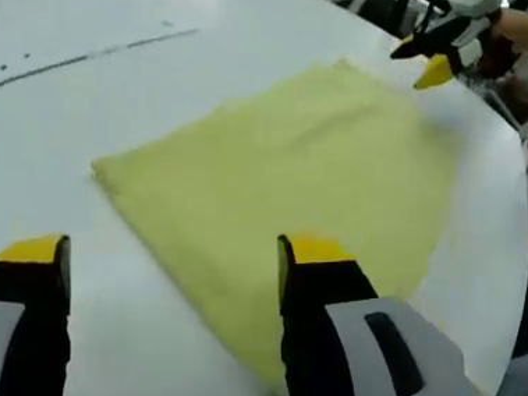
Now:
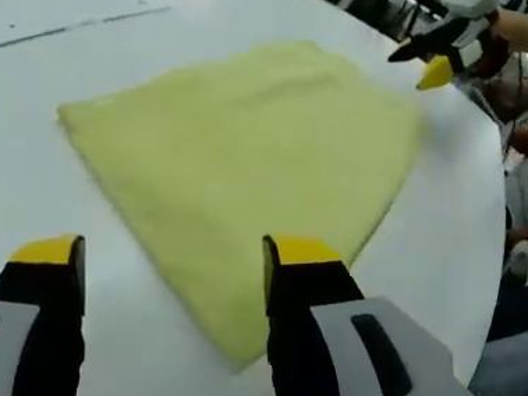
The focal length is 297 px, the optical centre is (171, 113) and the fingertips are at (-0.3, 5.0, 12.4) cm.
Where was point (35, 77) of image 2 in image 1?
[59, 119]
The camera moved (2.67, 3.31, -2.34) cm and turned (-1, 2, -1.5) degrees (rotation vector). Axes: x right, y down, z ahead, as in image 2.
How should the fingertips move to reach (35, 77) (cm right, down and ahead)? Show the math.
In image 1: (59, 119)
Lens distortion: too large to triangulate
Depth by eye: about 27.3 cm
Right of the camera: about -13.6 cm
Down from the camera: about -3.6 cm
From the fingertips = (right, down, depth) - fingertips = (-13.6, -3.6, 27.3) - (-0.3, 5.0, 12.4) = (-13.3, -8.6, 14.9) cm
Between the fingers? no
